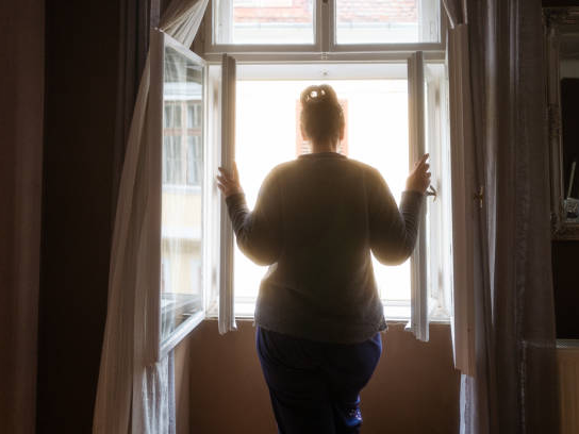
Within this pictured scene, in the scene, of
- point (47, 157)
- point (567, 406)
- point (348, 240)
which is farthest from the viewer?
point (47, 157)

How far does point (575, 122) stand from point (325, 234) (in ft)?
4.39

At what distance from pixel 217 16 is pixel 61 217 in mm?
1176

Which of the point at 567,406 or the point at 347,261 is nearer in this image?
the point at 347,261

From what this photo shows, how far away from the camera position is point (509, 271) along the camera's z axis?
1486 millimetres

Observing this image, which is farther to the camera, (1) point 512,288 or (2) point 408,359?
(2) point 408,359

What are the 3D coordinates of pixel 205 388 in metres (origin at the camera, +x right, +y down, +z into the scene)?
(-0.39, 0.80, 1.87)

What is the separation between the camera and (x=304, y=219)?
1.14 meters

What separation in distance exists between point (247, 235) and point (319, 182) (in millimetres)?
265

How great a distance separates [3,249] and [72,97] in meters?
0.72

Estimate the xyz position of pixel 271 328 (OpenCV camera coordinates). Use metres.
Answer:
(-0.05, 0.33, 1.18)

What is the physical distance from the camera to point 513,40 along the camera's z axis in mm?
1557

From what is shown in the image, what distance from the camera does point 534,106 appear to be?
4.97 feet

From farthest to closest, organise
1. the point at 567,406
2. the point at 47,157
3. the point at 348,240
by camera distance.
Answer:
the point at 47,157
the point at 567,406
the point at 348,240

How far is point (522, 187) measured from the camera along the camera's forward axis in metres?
1.52

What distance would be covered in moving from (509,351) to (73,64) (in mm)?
2147

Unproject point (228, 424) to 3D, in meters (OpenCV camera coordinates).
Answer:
(-0.28, 0.97, 1.86)

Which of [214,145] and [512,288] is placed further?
[214,145]

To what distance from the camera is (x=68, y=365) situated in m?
1.72

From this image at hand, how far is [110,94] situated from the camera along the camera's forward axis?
1.78m

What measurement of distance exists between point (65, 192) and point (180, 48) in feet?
2.63

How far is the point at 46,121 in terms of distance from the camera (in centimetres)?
176

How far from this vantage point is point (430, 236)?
5.69ft
